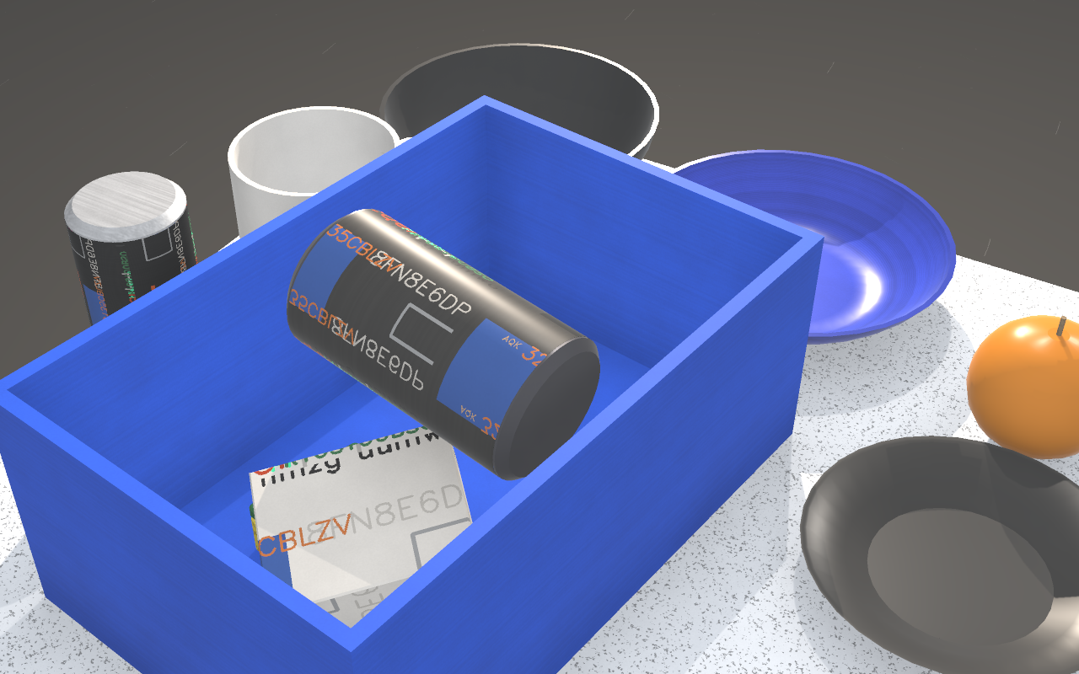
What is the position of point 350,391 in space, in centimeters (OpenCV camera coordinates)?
(-9.7, 2.8, 73.2)

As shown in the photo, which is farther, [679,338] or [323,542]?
[679,338]

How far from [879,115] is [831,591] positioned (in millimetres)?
1860

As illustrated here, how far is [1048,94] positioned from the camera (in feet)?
7.913

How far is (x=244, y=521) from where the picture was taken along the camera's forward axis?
0.660 meters

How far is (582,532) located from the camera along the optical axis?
56.0 centimetres

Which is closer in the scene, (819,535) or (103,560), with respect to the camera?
(103,560)

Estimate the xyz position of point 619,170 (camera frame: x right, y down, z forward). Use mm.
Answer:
(39, -81, 691)

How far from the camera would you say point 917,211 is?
32.13 inches

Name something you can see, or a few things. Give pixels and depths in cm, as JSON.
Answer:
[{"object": "box", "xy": [359, 518], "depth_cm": 57.7}, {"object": "plate", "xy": [950, 554], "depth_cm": 64.7}]

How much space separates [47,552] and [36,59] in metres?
2.078

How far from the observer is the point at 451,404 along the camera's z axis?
55.5cm

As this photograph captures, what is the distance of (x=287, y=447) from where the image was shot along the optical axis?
0.699 m

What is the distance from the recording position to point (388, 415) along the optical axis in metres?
0.718

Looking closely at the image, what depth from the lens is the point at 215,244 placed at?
80.76 inches

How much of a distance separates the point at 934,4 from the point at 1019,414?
2.175m

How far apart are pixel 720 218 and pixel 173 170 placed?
1.683m
